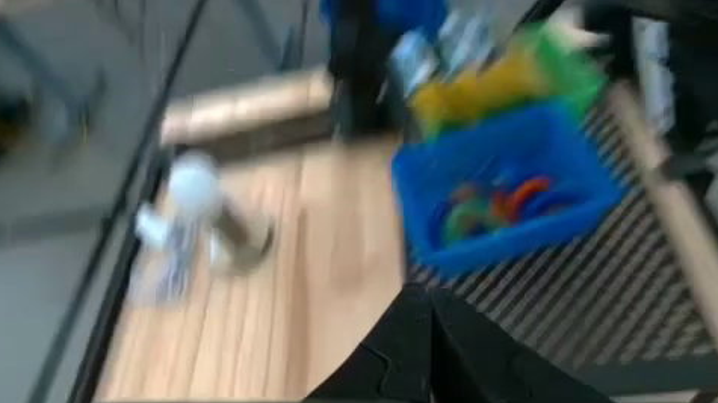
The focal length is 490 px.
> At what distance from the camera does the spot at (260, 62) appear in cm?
about 255.8 cm
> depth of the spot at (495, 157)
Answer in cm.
about 45.0 cm
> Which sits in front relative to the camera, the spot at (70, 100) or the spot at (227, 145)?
the spot at (227, 145)
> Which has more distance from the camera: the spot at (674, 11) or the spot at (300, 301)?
the spot at (300, 301)
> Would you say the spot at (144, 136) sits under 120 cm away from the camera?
no
